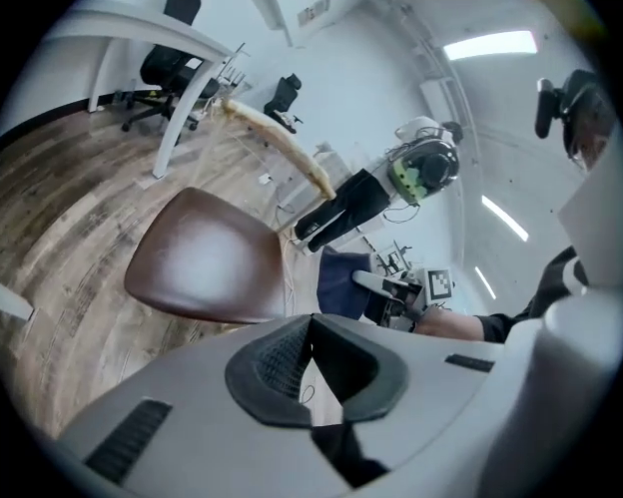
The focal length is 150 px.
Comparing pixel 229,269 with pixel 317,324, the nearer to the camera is pixel 317,324.
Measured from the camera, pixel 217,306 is 27.9 cm away.
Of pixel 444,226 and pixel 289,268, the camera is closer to pixel 289,268.
